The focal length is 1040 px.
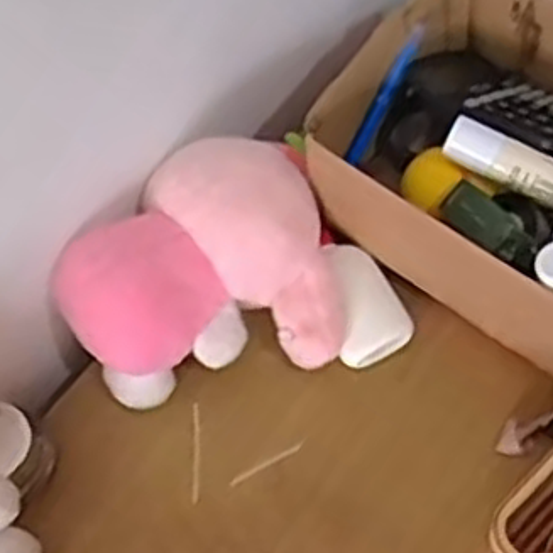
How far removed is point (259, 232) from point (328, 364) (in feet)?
0.373

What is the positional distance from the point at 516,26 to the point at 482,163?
147 mm

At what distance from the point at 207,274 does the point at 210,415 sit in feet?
0.348

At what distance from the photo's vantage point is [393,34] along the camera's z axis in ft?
2.572

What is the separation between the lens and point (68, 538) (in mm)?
742

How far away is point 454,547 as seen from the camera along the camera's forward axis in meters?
0.745

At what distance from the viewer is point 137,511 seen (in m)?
0.749

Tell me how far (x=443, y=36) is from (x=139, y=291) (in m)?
0.327

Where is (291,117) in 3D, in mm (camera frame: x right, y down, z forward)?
(13, -129, 855)

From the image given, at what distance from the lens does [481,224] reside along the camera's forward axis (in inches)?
28.65

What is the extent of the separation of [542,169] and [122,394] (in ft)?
1.140

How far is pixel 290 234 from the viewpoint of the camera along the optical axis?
2.536ft

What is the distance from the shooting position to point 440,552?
0.743 m

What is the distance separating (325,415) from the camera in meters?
0.772

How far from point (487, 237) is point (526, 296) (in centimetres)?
5.5

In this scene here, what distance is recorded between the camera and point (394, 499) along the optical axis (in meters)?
0.754

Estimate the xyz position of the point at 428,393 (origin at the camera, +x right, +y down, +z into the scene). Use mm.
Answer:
(116, 89, 783)

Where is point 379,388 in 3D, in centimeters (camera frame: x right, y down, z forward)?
(7.8, 8.5, 78.2)
